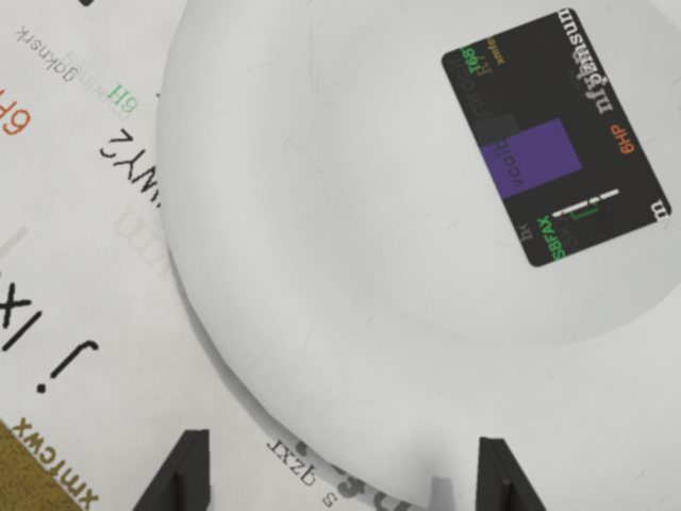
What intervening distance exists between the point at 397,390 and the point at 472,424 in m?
0.026

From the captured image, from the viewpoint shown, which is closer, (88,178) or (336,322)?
(336,322)

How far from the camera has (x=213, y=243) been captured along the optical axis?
0.581ft

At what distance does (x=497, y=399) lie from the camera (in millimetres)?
174

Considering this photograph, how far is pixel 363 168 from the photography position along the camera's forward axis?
19.2 cm

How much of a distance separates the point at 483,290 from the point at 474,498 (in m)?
0.067

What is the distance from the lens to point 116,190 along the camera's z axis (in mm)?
198

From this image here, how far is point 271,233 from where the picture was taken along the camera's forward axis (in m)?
0.183

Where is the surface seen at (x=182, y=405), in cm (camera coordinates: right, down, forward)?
(-5.6, 5.3, 18.6)

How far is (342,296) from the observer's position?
0.597 feet

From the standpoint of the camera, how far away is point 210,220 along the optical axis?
7.03 inches

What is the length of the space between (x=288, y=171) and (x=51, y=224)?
0.091 meters

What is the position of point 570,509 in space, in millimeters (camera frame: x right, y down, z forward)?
(70, 77, 160)

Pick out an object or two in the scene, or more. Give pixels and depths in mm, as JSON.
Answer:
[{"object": "plate", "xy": [418, 250], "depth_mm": 187}, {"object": "card", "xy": [554, 137], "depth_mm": 191}]

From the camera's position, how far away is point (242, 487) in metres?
0.181

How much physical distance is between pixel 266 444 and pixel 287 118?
11.6 cm
